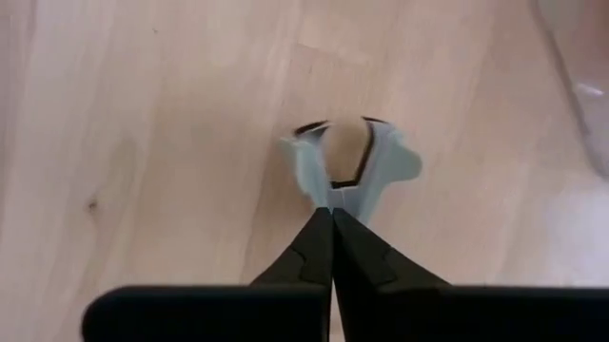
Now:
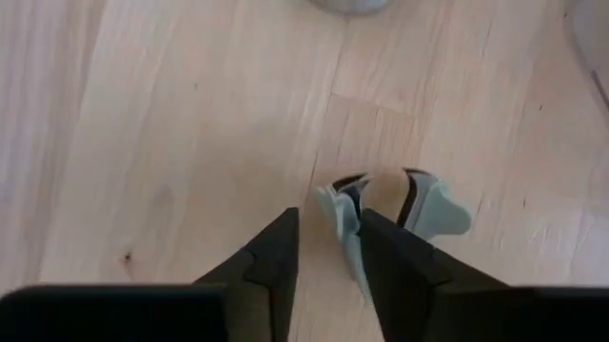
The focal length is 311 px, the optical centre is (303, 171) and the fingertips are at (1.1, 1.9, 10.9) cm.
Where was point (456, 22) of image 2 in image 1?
out of view
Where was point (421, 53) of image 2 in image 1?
[386, 5]
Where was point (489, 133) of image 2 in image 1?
[448, 86]
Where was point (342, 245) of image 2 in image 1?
[304, 192]
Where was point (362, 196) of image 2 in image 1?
[322, 141]
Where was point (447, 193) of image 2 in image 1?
[404, 140]
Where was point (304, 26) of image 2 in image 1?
out of view
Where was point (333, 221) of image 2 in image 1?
[294, 169]
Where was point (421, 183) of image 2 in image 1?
[380, 132]
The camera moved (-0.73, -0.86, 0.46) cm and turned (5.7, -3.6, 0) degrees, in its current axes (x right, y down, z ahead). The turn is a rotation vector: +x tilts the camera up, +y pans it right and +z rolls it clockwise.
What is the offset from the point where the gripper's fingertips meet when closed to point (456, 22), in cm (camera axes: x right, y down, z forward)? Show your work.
Same point in image 1: out of view, so can't triangulate
Depth by eye: about 14.8 cm
Right of the camera: about 7.4 cm
Down from the camera: about -7.2 cm
Offset = (right, down, depth) - fingertips = (7.4, -7.2, 14.8) - (1.1, 1.9, 10.9) = (6.3, -9.1, 3.9) cm
Would closing now pinch that exact spot? no
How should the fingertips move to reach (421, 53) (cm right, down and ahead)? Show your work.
Same point in image 1: (386, 5)
Lens distortion: small
With the camera's turn undone = (386, 5) rotated by (-5.7, 3.6, 0) degrees = (403, 40)
Parallax in x = 403 - 421 = -18 px
Pixels from centre = 403 - 303 = 100 px
Depth = (focal length * move right - pixels from centre * move ahead) / parallax = (311 * (-0.73) - 100 * 0.46) / (-18) = (-227.03 - 46) / (-18) = -273.03 / (-18) = 15.2 cm
Right of the camera = (x - centre x) * depth / focal length = (421 - 303) * 15.2 / 311 = 5.8 cm
Down from the camera = (y - centre y) * depth / focal length = (53 - 171) * 15.2 / 311 = -5.8 cm
Offset = (right, down, depth) - fingertips = (5.8, -5.8, 15.2) - (1.1, 1.9, 10.9) = (4.7, -7.7, 4.3) cm
Would closing now pinch that exact spot? no
